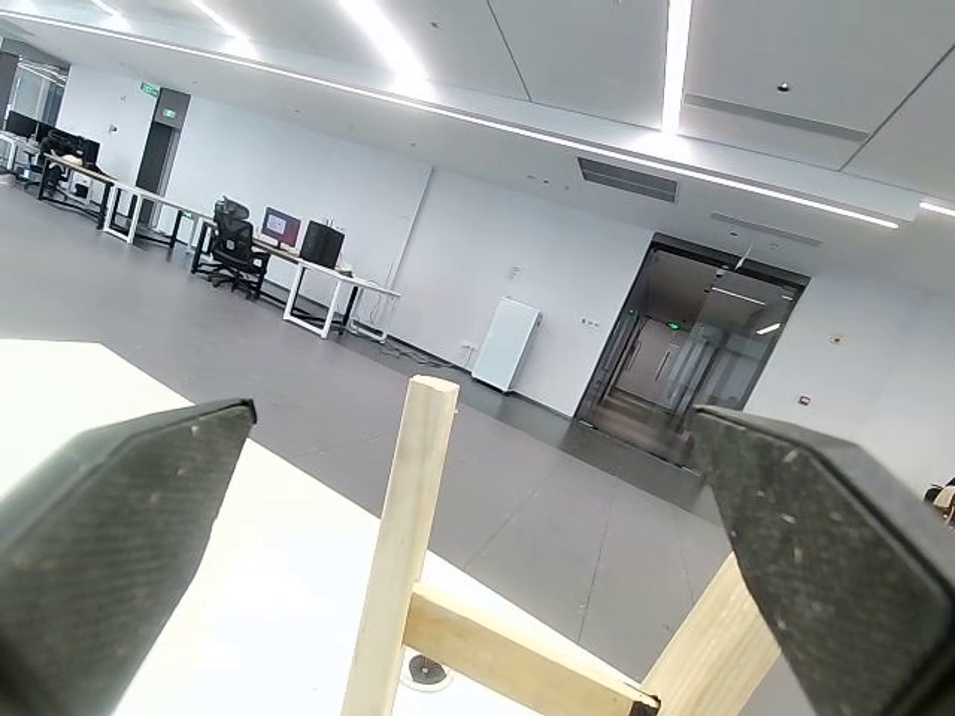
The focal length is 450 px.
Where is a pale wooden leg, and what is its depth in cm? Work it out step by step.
Pixel: (429, 403)
Endpoints: (376, 543), (424, 553)
Apparent size = √((424 − 376)² + (553 − 543)²) = 49 px
True size ≈ 2.2 cm
Distance = focal length × true size / apparent size = 450 × 2.2 / 49 = 20.2 cm
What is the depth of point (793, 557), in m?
0.065
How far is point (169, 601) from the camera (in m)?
0.068
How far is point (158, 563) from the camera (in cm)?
6.5
